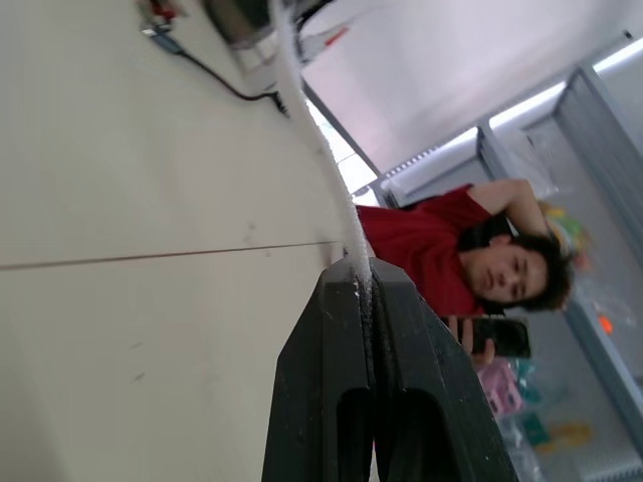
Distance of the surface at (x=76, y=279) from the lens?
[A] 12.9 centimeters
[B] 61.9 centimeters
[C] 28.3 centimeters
A

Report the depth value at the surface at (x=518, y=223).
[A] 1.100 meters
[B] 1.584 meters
A

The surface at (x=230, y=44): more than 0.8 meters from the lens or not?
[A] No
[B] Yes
A

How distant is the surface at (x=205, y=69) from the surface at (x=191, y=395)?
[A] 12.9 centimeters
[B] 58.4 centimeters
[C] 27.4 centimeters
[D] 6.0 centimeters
C

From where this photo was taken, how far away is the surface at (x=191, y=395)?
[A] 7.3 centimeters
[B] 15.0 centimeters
B

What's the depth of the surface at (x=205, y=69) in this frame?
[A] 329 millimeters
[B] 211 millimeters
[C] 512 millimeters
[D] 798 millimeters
A

